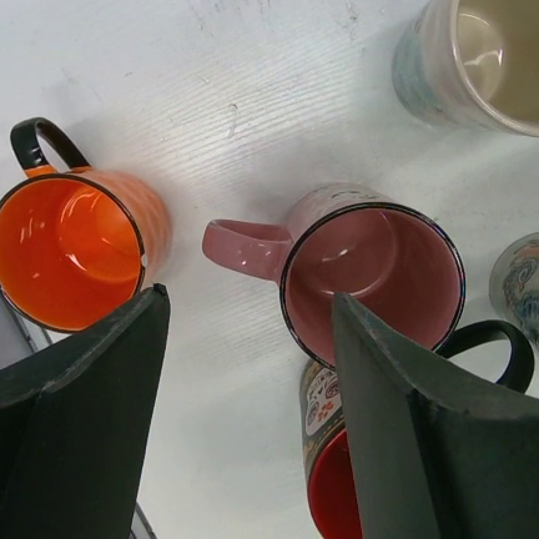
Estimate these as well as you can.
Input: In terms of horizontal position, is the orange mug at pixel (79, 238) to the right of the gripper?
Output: no
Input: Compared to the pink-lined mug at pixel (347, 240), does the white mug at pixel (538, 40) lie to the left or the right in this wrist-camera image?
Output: right
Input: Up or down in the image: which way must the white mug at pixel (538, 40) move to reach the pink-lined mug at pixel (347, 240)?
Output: down
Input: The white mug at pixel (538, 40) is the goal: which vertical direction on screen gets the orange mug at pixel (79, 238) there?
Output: up
